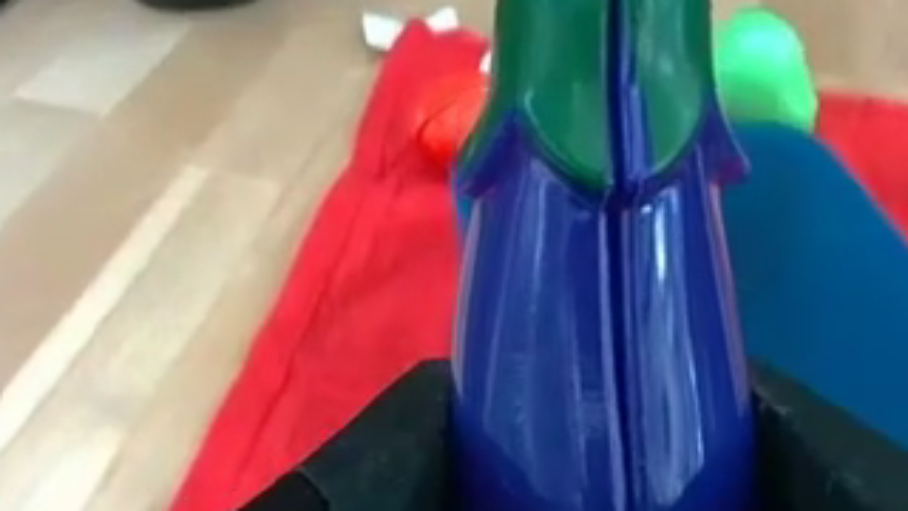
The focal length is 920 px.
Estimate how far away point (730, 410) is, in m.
0.09
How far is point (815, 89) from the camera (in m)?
0.45
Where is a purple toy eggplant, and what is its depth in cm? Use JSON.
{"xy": [605, 410], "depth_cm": 8.3}
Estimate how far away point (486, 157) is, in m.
0.09
